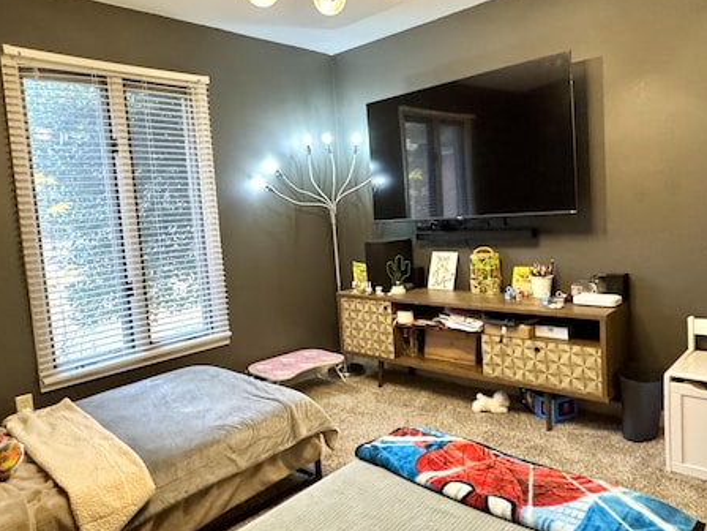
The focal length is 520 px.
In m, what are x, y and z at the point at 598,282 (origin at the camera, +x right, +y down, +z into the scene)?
(1.39, 0.09, 2.91)

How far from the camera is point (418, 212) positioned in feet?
11.7

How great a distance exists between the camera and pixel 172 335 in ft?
11.1

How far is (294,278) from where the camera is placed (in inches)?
159

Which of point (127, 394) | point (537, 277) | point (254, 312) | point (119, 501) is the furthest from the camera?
point (254, 312)

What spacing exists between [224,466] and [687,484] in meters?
1.97

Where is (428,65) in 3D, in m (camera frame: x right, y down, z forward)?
(0.53, -1.40, 3.62)

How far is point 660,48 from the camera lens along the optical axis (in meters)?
2.64

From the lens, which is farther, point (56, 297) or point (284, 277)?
point (284, 277)

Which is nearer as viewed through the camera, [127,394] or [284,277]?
[127,394]

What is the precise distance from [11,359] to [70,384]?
33 cm

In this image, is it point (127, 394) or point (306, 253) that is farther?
point (306, 253)

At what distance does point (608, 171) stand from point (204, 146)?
251 cm

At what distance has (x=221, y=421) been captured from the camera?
7.28 feet

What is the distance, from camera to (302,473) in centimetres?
261

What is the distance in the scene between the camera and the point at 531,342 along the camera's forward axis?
2.89m

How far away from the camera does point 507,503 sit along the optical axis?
1.44 m

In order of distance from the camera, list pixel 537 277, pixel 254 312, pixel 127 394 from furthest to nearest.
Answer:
pixel 254 312
pixel 537 277
pixel 127 394

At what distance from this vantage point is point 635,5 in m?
2.70

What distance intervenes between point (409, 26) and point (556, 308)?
2.22 m

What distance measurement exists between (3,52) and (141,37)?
0.77 meters

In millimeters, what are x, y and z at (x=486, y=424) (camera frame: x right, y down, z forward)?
(778, 921, 3026)

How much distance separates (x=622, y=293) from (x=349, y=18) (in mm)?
2430
